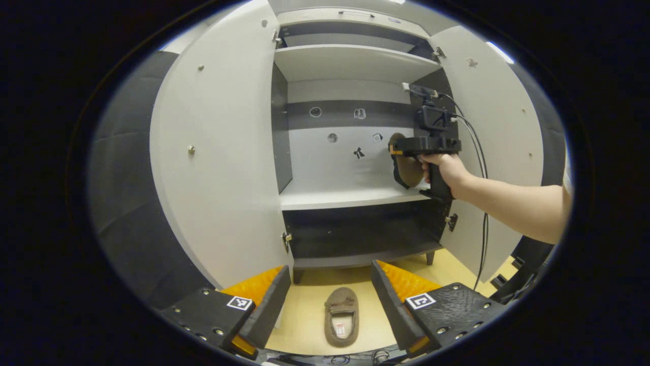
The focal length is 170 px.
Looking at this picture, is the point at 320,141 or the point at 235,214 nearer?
the point at 235,214

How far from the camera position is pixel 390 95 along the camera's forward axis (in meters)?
0.539

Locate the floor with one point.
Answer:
(304, 310)

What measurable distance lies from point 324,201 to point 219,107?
11.68 inches

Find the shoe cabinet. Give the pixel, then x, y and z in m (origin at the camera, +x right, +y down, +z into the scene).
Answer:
(350, 198), at (0.059, 0.037, 0.374)

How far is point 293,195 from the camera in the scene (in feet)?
1.381

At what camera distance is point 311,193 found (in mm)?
435

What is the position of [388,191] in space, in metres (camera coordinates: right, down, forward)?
(0.169, 0.021, 0.412)

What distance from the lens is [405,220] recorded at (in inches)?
22.81

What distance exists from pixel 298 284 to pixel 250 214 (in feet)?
1.267

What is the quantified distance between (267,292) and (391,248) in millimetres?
445

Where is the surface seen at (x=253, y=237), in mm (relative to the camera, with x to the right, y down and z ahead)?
(-109, 90, 217)

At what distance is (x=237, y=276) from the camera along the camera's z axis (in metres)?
0.151

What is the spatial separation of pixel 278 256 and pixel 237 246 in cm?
15.8

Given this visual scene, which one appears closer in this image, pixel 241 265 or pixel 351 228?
pixel 241 265

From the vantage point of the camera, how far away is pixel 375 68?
0.418 m

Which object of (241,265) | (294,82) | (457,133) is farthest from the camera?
(294,82)

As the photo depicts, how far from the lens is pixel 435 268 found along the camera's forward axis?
0.405m

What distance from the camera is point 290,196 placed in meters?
0.412
